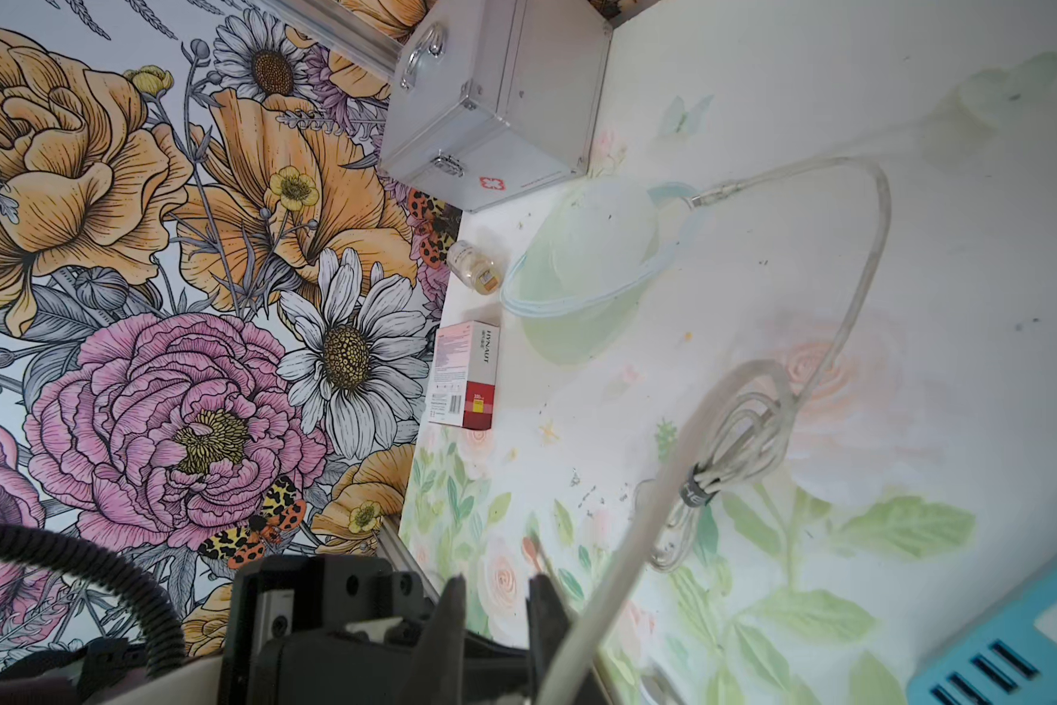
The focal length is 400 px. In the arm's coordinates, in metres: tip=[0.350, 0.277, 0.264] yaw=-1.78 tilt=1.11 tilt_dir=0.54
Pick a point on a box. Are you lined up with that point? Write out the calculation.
Box: pixel (460, 399)
Going straight down, the gripper lands at: (846, 523)
Error right in the image ≈ -0.361 m
Error up in the image ≈ 0.111 m
Image right, in the arm's axes = (cos(yaw), sin(yaw)) = (cos(-1.78), sin(-1.78)) = (-0.208, -0.978)
Image up, in the arm's axes = (-sin(yaw), cos(yaw)) = (0.978, -0.208)
Move = error right × image right + error up × image up = -0.361 × (-0.208, -0.978) + 0.111 × (0.978, -0.208) = (0.184, 0.330) m
Goal = tip + move = (0.350, 0.277) + (0.184, 0.330) = (0.534, 0.607) m
Distance to move = √(0.184² + 0.330²) = 0.378 m
Lined up (within 0.02 m)? 0.378 ≥ 0.02, so no
